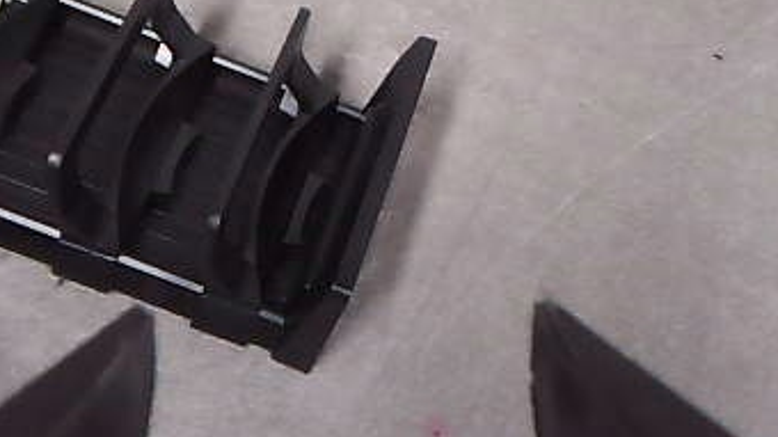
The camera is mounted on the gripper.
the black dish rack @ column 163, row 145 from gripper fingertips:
31.8 centimeters.
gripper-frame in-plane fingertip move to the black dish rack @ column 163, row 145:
7.5 centimeters left; 10.5 centimeters down.
